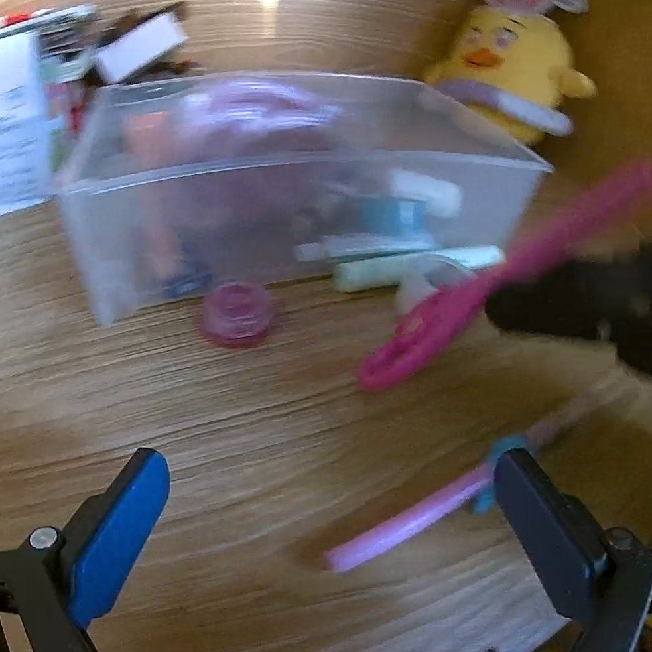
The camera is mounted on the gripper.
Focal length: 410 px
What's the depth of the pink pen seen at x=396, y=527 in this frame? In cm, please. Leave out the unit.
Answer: 12.9
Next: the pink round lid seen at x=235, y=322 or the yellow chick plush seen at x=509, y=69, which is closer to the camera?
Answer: pink round lid
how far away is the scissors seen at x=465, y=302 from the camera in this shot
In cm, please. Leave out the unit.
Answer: 13.2
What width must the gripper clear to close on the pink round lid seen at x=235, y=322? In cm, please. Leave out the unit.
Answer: 3.4
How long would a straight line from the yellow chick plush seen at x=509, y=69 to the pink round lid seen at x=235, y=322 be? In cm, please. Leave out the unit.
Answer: 37.5
